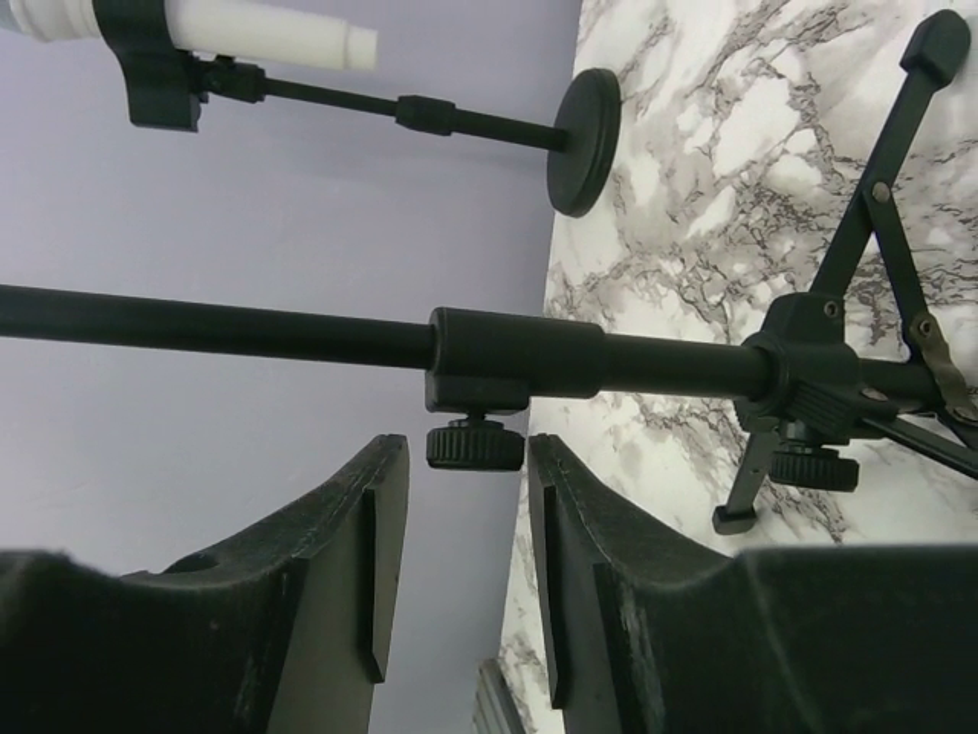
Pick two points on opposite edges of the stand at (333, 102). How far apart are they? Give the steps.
Actual span ≈ 32.6 cm
Endpoints: (123, 70), (615, 147)
Apparent span = √((615 − 123)² + (147 − 70)²) = 498 px
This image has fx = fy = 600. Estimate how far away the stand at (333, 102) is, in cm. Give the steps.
Distance = focal length × actual span / apparent span = 600 × 32.6 / 498 = 39.3 cm
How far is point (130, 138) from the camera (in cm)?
48.4
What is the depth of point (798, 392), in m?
0.147
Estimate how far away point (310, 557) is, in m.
0.074
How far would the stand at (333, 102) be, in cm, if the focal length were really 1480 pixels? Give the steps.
Distance = focal length × actual span / apparent span = 1480 × 32.6 / 498 = 96.9 cm
